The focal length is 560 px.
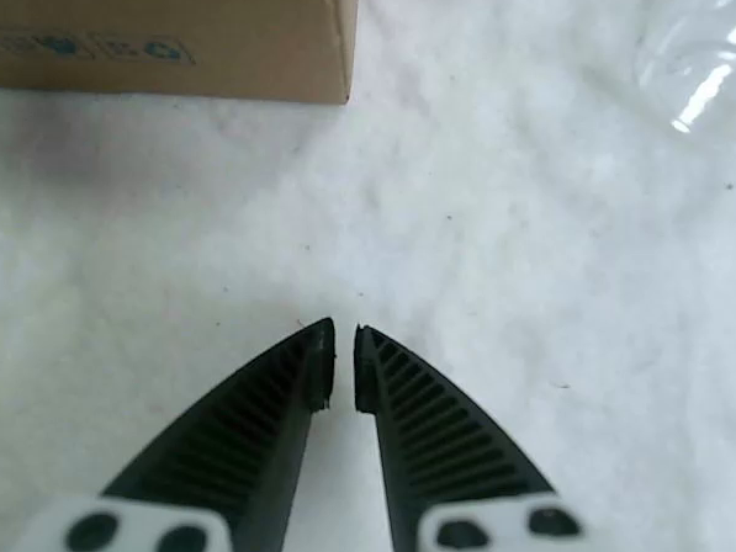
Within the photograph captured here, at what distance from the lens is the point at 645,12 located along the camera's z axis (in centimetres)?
18.6

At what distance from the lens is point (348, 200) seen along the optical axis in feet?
0.594

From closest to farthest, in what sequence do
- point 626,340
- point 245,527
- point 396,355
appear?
1. point 245,527
2. point 396,355
3. point 626,340

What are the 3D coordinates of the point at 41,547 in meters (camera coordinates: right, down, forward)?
(-0.040, 0.034, 0.068)

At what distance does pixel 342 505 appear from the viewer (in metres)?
0.170

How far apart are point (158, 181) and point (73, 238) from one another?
3.3cm

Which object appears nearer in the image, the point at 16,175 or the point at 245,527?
the point at 245,527

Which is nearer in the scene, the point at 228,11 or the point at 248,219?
the point at 228,11

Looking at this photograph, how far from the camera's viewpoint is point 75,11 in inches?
5.20

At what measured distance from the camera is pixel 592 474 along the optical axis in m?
0.171

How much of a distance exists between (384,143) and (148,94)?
0.080 metres

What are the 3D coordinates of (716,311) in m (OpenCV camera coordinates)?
(0.107, 0.011, 0.176)

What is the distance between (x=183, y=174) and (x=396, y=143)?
7.1 centimetres

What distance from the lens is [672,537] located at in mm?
169

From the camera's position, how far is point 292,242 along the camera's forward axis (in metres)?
0.180

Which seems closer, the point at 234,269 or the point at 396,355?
the point at 396,355

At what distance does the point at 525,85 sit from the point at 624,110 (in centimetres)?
3.2

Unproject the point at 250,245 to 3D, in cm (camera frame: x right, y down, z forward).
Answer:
(-3.8, -1.0, 18.0)

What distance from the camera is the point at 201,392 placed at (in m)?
0.174

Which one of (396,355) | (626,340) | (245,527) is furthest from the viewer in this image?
(626,340)

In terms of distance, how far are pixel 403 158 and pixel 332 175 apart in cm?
2.4

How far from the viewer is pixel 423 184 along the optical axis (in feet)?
0.595

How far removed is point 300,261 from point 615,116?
0.112m
